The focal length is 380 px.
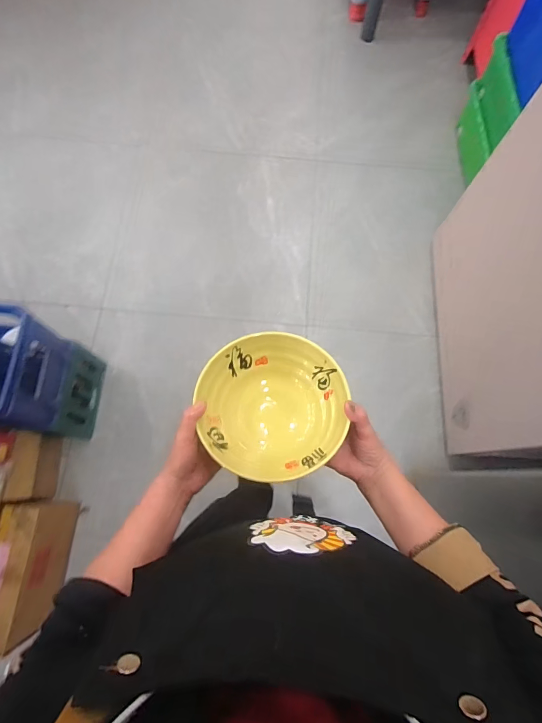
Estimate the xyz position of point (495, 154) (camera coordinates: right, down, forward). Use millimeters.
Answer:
(680, -627, 1143)

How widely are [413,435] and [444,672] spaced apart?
120.1cm

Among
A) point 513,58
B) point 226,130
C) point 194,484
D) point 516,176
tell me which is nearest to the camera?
point 194,484

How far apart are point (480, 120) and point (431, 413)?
3.999ft

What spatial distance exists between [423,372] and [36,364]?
1228 millimetres

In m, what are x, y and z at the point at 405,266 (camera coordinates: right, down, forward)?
(0.541, -0.383, 1.521)

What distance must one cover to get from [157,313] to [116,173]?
68.6cm

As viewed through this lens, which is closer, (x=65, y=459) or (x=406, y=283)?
(x=65, y=459)

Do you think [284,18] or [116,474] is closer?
[116,474]

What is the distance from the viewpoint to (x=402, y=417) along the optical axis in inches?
53.30

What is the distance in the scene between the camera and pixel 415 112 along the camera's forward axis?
177.3 centimetres

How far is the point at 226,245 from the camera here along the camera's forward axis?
4.969ft

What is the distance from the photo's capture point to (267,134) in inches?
67.20

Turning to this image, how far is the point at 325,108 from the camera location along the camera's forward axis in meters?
1.739

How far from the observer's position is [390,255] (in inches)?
60.18

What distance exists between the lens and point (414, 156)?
1.766 m

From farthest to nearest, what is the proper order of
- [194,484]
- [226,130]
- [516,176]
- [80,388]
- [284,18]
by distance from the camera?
[284,18] > [226,130] > [80,388] > [516,176] > [194,484]

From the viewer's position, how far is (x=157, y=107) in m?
1.749

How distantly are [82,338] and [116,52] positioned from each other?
149.1 cm

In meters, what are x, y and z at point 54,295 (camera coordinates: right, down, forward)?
(-0.814, -0.249, 1.421)

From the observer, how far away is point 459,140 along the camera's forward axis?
1735mm

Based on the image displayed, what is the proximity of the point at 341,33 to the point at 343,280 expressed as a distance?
1345 millimetres

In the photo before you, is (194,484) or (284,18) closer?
(194,484)
